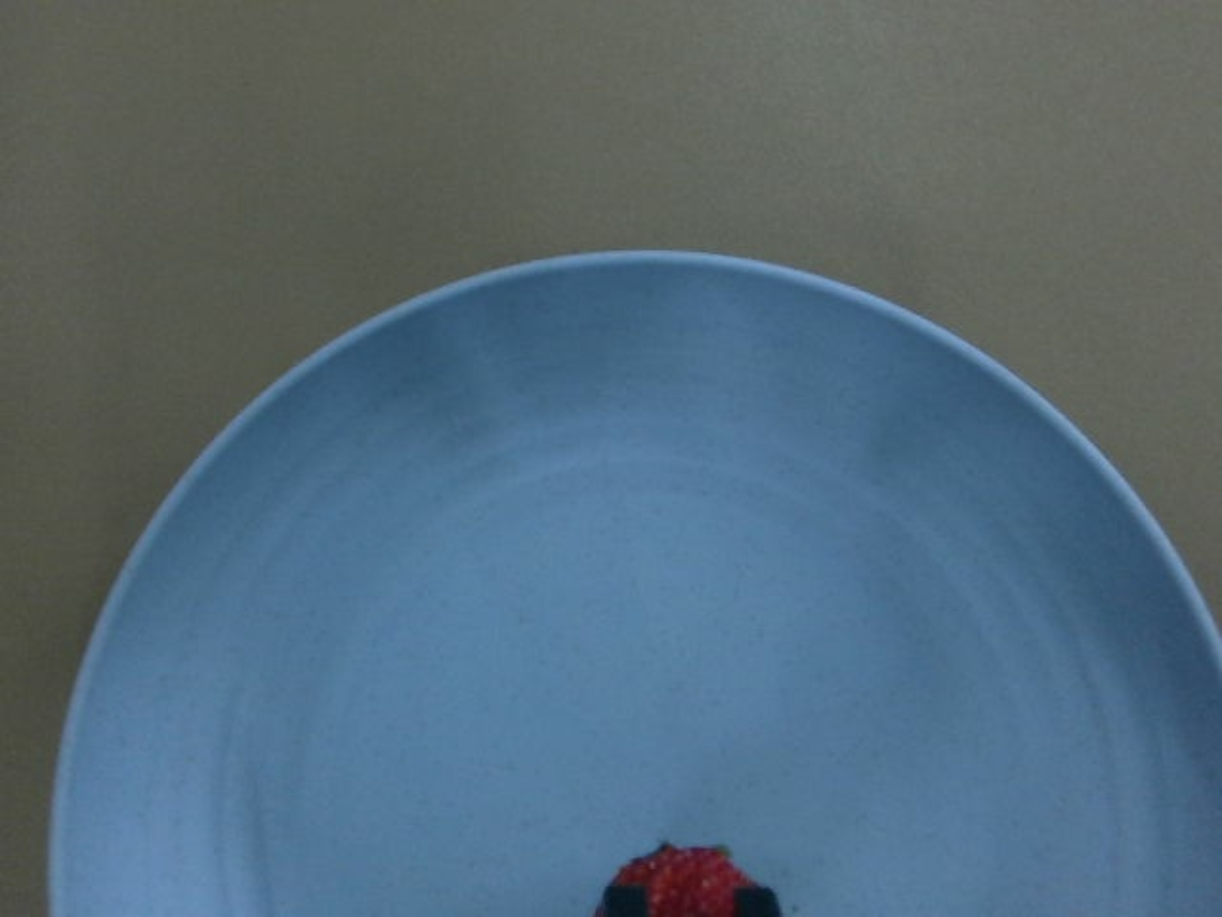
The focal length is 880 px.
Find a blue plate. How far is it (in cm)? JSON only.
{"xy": [575, 575], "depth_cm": 18.9}
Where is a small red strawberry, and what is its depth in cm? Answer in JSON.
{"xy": [682, 885], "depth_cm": 15.7}
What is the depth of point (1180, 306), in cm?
19.2
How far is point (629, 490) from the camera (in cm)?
19.1
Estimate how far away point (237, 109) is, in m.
0.215
